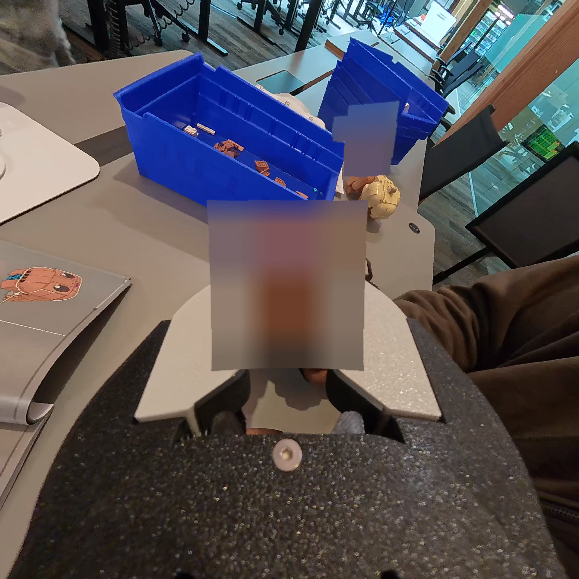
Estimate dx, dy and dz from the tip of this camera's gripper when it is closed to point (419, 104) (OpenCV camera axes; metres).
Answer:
(0.418, -0.583, 0.635)

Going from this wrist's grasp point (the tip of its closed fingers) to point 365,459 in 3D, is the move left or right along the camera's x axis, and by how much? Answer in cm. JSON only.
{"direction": "right", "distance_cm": 1.6}

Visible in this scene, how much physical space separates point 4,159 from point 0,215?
8.5cm

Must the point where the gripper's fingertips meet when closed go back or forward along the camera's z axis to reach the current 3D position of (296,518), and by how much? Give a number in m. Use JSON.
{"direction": "back", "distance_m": 0.102}

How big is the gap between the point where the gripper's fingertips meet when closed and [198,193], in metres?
0.270

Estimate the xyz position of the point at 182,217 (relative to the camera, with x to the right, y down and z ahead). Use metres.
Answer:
(-0.151, -0.101, 0.344)

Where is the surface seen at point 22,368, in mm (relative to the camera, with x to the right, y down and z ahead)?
(-185, 55, 169)

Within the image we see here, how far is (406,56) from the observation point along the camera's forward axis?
2923mm

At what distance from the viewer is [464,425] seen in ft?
0.192

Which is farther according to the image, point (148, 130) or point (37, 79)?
point (37, 79)

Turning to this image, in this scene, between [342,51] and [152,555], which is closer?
[152,555]

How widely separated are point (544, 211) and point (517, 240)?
0.328 feet

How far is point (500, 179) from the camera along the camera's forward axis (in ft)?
12.438

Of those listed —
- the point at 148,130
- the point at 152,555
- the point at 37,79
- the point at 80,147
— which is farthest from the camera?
the point at 37,79

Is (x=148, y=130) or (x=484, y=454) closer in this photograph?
(x=484, y=454)

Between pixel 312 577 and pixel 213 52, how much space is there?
3414mm

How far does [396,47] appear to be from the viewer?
297.1 cm

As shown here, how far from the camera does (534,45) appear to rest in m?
1.077

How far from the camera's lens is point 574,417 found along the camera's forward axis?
222mm

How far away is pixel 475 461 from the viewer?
0.171 ft

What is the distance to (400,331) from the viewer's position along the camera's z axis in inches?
3.36

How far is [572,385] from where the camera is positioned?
0.744 feet

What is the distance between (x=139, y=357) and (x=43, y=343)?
0.174 m

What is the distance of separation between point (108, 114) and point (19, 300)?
344 millimetres

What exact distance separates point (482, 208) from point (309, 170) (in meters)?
3.850

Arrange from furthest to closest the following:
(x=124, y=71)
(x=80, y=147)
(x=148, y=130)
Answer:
1. (x=124, y=71)
2. (x=80, y=147)
3. (x=148, y=130)

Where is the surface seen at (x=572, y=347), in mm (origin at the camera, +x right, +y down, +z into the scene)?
(284, 59, 244)
